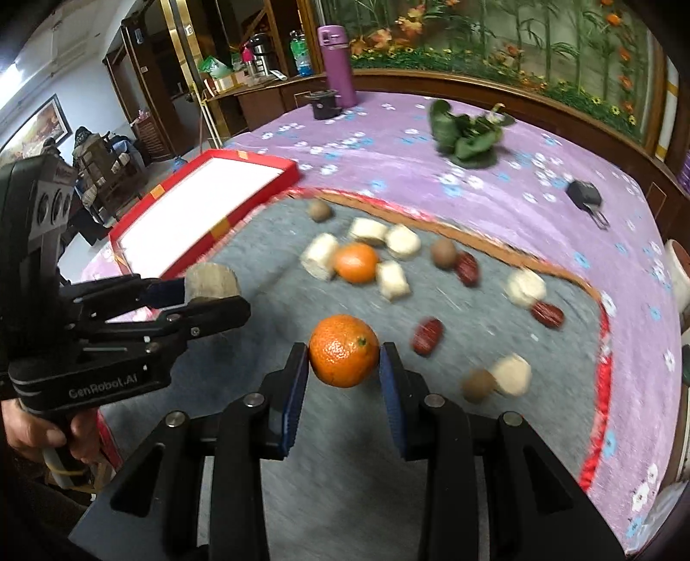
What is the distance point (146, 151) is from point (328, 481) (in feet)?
16.045

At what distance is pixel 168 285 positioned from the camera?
150 mm

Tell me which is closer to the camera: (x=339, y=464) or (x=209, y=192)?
(x=339, y=464)

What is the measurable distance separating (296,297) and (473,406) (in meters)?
0.158

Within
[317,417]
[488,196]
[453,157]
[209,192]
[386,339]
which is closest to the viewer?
[317,417]

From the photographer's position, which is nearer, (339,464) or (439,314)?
(339,464)

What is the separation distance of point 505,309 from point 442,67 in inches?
50.77

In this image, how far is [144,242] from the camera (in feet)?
1.051

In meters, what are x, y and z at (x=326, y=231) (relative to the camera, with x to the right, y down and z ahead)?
(-0.015, -0.052, 0.254)

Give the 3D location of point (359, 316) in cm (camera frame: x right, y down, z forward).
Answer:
(1.3, 2.4, 19.8)

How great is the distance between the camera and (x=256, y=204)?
297 mm

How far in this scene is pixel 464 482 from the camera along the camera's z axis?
0.042 m

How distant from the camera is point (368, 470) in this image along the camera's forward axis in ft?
0.431

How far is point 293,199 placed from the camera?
0.293m

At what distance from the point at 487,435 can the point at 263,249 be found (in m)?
0.245

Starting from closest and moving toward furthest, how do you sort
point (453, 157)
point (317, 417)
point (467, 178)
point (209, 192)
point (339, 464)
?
point (339, 464), point (317, 417), point (467, 178), point (453, 157), point (209, 192)

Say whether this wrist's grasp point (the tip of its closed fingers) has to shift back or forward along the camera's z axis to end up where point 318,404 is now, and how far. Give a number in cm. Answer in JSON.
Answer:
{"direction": "forward", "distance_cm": 3.3}

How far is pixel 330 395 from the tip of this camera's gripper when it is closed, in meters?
0.052

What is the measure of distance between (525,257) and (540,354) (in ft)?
0.296

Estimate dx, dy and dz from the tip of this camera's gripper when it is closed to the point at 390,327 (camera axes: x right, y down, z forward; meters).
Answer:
(0.034, -0.005, 0.060)

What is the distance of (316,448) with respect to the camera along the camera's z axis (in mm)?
144

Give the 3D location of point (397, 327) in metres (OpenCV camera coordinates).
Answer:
(0.040, 0.031, 0.188)

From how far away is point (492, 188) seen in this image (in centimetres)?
27.2

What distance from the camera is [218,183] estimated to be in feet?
1.240

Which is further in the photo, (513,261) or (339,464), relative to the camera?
(513,261)

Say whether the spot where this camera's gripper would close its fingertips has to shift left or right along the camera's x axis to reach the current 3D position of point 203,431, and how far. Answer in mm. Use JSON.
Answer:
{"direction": "left", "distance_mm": 43}

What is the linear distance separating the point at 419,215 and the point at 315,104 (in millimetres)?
418
